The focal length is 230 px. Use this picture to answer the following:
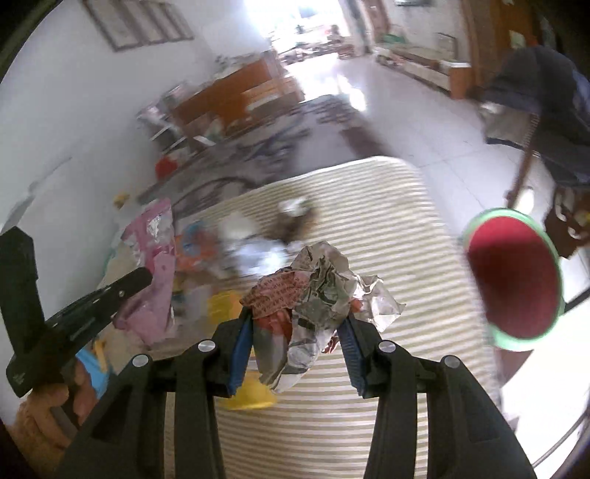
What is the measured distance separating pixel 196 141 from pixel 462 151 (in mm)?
1637

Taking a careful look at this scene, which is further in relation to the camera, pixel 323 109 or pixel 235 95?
pixel 235 95

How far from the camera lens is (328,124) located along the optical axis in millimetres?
472

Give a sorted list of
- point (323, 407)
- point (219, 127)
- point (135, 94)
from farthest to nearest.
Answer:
point (135, 94) → point (219, 127) → point (323, 407)

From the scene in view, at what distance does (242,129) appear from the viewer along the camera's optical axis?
66.7 cm

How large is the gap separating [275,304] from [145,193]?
3.044ft

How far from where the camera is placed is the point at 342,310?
0.105 m

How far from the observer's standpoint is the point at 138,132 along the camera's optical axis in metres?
0.868

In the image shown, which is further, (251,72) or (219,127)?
(219,127)

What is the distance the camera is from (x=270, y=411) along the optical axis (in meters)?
0.206

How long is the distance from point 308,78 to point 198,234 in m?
3.958

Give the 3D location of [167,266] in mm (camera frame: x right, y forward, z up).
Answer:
(-126, 198, -17)

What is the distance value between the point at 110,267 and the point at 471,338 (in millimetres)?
805

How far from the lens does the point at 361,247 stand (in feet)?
0.903

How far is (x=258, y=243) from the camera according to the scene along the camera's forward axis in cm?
26.5

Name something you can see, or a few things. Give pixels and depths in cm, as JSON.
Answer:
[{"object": "crumpled paper wad", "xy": [321, 287], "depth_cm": 11.2}, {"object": "striped mat", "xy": [369, 221], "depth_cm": 29.0}]

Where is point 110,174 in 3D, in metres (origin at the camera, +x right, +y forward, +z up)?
(-0.787, 0.687, 0.315)

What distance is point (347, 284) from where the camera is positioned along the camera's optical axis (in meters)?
0.111
